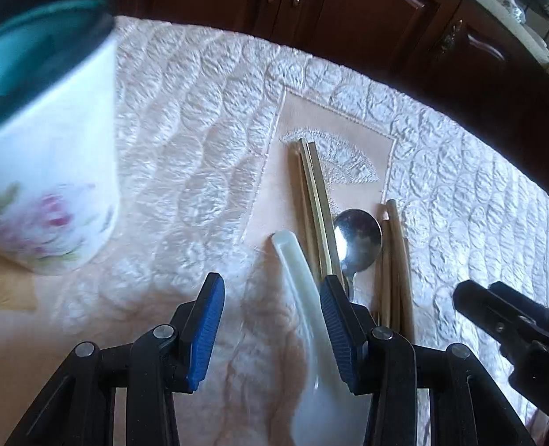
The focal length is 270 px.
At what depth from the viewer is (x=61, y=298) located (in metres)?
0.113

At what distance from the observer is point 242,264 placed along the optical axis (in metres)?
0.152

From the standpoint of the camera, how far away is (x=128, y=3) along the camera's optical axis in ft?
1.390

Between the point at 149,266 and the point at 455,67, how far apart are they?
2.645 feet

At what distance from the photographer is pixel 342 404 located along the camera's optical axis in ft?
0.402

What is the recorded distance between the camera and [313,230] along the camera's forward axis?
0.557 ft

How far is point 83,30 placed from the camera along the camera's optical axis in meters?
0.051

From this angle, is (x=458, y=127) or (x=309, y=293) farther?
(x=458, y=127)

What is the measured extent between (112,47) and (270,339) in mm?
151

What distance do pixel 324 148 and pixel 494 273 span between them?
0.209 m

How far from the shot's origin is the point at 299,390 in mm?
124

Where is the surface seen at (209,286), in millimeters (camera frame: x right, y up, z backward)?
(-27, -26, -108)

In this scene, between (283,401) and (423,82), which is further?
(423,82)

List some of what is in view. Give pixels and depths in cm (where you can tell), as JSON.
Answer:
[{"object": "flowered white cup", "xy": [32, 158]}, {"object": "metal spoon", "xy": [356, 238], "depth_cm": 16.5}, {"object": "white ceramic spoon", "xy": [318, 348], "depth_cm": 13.5}]

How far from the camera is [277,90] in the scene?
0.196 m

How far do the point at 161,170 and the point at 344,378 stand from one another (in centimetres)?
16.1

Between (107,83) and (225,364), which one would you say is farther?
(225,364)

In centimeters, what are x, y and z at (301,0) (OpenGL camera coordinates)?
(6.2, 48.8, -44.9)
